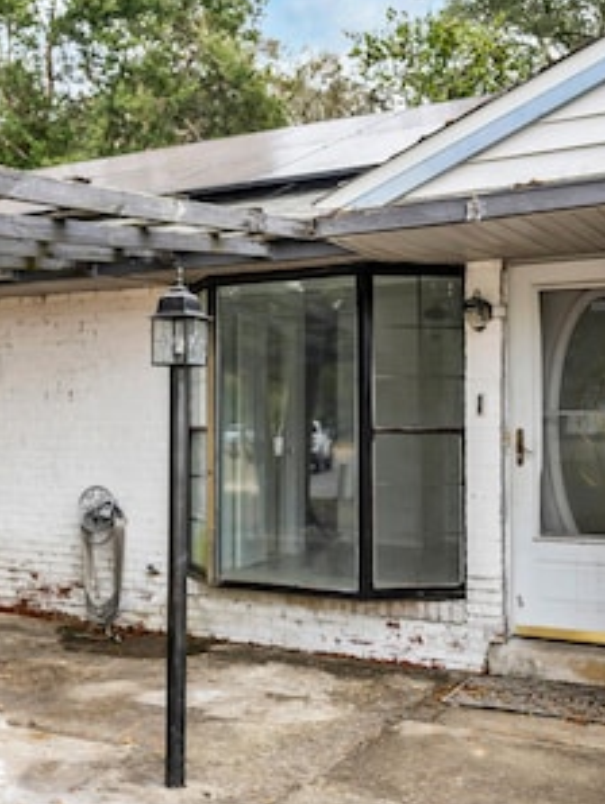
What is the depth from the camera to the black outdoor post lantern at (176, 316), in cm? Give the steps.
Edge pixels: (182, 276), (179, 368)
Actual size across the line of sight ≈ 37.6 cm
Apparent size = sqrt((182 - 179)^2 + (368 - 276)^2) = 92 px
Focal length ≈ 1050 px
Depth = focal length * actual size / apparent size = 1050 * 37.6 / 92 = 429.1 cm
